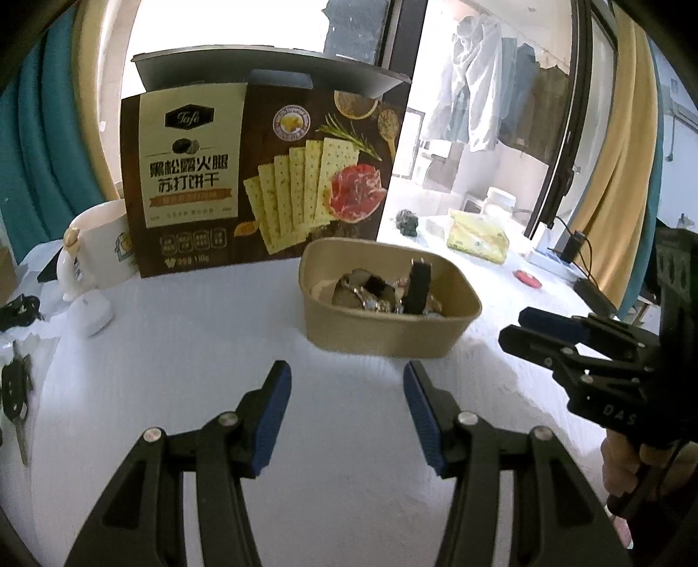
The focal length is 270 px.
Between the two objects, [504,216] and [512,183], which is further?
[512,183]

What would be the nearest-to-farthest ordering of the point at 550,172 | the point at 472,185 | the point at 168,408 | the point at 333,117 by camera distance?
1. the point at 168,408
2. the point at 333,117
3. the point at 550,172
4. the point at 472,185

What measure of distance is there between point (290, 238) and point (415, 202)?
2.117m

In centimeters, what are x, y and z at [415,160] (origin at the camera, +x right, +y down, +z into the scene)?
(62.0, -120.4, 207.2)

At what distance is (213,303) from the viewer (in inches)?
9.84

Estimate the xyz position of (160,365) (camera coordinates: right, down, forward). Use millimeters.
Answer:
(-153, 56, 179)

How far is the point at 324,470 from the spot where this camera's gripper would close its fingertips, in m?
0.080

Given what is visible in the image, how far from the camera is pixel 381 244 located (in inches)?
11.34

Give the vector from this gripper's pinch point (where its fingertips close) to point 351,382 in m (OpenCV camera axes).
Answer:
(0.005, 0.033, 0.078)

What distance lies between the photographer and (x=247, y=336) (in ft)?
0.744

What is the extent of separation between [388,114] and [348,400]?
31.0 cm

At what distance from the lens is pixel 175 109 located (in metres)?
0.168

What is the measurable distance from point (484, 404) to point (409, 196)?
219.2 centimetres

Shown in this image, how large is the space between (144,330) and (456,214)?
19.70 inches

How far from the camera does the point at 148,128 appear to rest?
166mm

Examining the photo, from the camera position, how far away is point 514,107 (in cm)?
94.9

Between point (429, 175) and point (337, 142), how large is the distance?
6.852ft

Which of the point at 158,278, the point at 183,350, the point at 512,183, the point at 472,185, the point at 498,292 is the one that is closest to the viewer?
the point at 183,350

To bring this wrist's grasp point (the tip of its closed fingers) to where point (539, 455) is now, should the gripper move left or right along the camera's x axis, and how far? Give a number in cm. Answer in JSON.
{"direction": "right", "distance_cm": 5.6}

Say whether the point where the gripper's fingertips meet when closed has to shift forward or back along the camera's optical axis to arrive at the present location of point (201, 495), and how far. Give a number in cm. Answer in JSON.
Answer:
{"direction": "back", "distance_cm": 8.6}

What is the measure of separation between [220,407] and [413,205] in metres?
2.314

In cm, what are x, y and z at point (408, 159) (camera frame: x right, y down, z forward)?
(55.7, -120.5, 207.7)

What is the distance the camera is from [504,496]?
13.3 cm

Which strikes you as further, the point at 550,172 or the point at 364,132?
the point at 550,172

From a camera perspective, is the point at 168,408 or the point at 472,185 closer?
the point at 168,408

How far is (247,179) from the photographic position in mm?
250

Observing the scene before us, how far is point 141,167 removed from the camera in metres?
0.187
